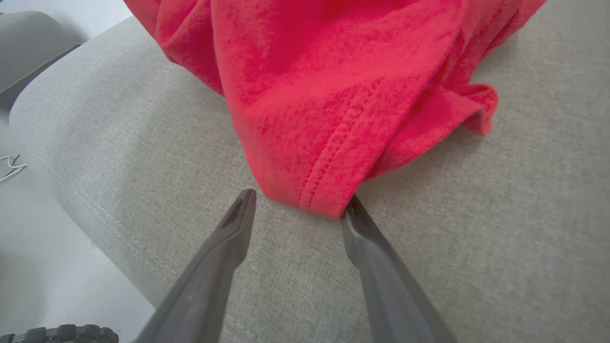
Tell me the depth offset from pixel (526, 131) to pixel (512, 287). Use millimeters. -29 mm
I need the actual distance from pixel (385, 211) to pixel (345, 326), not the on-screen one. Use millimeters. 49 mm
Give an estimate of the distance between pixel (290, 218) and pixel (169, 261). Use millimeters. 69 mm
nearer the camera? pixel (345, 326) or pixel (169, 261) pixel (345, 326)
